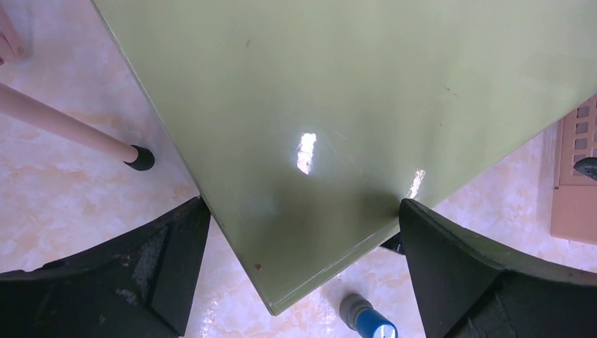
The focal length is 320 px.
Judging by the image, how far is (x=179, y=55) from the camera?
0.12 meters

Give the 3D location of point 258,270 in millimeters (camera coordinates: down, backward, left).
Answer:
(40, -127, 16)

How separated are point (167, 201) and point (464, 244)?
0.26 m

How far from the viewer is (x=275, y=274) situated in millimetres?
129

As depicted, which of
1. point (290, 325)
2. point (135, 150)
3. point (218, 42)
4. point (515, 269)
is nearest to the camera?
point (515, 269)

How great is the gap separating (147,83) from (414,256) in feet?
0.39

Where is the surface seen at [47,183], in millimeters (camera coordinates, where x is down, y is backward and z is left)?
(12, -269, 211)

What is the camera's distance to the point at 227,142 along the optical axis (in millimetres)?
120

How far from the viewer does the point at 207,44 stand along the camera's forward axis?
0.12m

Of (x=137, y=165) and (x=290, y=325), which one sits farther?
(x=290, y=325)

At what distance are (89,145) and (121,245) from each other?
0.16 metres

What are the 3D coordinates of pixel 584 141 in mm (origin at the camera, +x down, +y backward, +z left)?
(-34, -392, -361)

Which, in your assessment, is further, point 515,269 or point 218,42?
point 218,42

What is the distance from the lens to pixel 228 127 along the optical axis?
0.12 metres

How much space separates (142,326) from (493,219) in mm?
416

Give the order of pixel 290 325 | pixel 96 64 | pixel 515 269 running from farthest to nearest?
1. pixel 290 325
2. pixel 96 64
3. pixel 515 269

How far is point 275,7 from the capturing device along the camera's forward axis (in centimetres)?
12.4

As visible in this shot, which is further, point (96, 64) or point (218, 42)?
point (96, 64)

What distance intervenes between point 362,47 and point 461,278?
97mm

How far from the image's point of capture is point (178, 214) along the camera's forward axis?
118 mm

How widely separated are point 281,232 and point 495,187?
365 mm

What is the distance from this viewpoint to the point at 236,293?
0.31 m

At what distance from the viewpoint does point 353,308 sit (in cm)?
31.8
